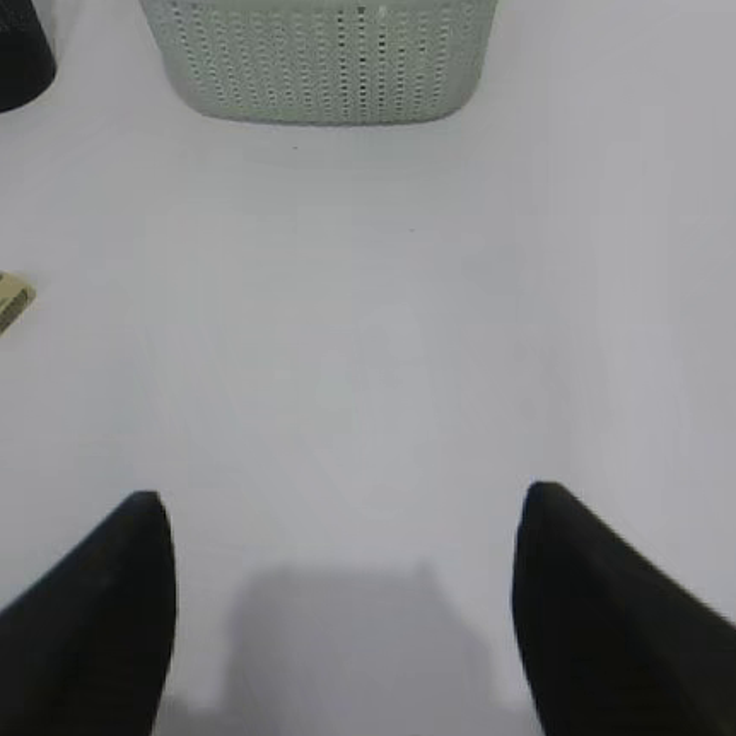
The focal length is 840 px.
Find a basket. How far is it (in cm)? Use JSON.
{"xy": [301, 60], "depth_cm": 47.8}
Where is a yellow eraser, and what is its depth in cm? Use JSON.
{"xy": [7, 294], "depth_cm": 43.2}
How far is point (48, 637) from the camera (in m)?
0.08
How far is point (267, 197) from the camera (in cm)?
47.7
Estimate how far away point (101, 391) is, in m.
0.41
